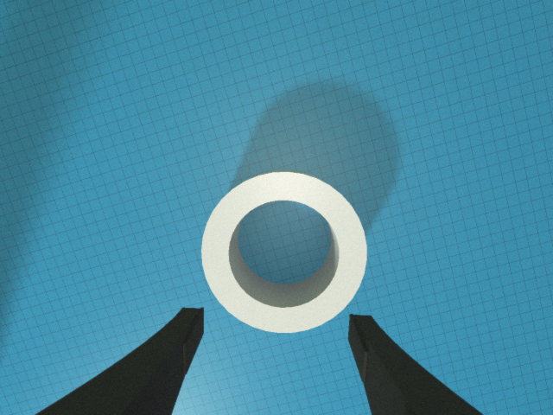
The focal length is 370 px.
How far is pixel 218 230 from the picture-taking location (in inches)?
9.86

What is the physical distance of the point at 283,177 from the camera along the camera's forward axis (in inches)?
9.61

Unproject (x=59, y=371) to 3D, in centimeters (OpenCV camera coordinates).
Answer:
(-19.1, 14.4, 32.2)

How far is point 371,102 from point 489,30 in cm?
10.0

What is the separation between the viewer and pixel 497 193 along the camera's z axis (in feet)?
0.945

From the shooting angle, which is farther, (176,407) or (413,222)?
(176,407)

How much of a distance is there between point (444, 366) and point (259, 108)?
26.3 cm

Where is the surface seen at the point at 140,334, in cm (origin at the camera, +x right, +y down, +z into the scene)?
(-11.7, 10.9, 31.5)

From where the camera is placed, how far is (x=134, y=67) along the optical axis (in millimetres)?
284

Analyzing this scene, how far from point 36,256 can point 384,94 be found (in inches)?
12.32

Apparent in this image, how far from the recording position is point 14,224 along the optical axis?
0.305 meters

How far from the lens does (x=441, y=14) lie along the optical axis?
0.271 m

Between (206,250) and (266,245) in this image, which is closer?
(206,250)

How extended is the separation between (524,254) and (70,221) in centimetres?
37.1

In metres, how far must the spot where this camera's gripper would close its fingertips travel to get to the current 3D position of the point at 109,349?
0.241

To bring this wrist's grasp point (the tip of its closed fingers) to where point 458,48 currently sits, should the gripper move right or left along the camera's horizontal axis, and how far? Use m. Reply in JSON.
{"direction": "right", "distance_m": 0.136}

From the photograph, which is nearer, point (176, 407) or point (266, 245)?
point (266, 245)

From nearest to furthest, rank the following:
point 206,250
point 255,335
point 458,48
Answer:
point 206,250, point 458,48, point 255,335

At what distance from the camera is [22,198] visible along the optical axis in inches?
11.86

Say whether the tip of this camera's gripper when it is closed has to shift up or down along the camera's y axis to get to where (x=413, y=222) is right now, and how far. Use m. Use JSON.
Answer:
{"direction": "up", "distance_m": 0.033}

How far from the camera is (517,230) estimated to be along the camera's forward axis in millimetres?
292

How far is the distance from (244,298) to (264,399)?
0.400ft

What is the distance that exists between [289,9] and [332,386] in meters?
0.307

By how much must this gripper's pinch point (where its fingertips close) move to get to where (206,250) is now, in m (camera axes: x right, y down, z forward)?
(-0.048, -0.015, 0.111)

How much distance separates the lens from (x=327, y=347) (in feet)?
1.019

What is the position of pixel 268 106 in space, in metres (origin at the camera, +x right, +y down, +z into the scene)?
(-0.006, -0.078, 0.285)

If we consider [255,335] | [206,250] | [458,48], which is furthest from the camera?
[255,335]
